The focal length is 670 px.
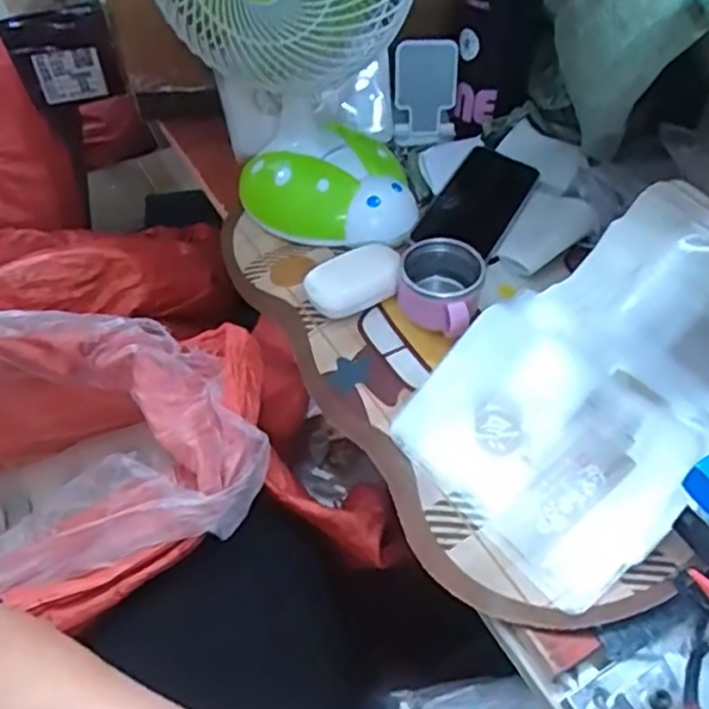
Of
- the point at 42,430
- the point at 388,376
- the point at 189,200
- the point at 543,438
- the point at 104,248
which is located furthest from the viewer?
the point at 189,200

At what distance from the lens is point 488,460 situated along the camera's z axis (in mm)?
475

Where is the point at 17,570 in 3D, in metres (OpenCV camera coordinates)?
(-0.250, 0.160, 0.495)

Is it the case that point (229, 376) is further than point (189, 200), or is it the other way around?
point (189, 200)

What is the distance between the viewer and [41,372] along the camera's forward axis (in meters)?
0.597

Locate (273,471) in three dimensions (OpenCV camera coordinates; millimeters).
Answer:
(-72, 104, 592)

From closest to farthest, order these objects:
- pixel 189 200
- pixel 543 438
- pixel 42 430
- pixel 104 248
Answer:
pixel 543 438 → pixel 42 430 → pixel 104 248 → pixel 189 200

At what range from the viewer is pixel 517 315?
50.3 centimetres

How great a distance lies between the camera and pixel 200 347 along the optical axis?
604 mm

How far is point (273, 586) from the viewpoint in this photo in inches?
21.72

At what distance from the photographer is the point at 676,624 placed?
1.362 ft

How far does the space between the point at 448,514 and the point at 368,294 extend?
0.203 m

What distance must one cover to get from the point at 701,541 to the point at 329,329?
35.8 cm

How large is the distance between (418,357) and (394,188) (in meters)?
0.171

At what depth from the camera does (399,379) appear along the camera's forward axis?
0.533 meters

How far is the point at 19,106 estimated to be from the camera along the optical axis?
800mm

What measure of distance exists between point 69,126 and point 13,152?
9.7cm

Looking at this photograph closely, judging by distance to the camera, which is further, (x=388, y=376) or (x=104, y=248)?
(x=104, y=248)

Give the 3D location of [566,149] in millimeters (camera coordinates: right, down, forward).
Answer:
(230, -223, 725)

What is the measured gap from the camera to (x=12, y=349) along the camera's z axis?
0.579m

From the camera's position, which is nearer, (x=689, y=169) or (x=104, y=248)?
(x=689, y=169)

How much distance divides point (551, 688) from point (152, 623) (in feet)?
1.003

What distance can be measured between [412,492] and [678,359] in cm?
21.4
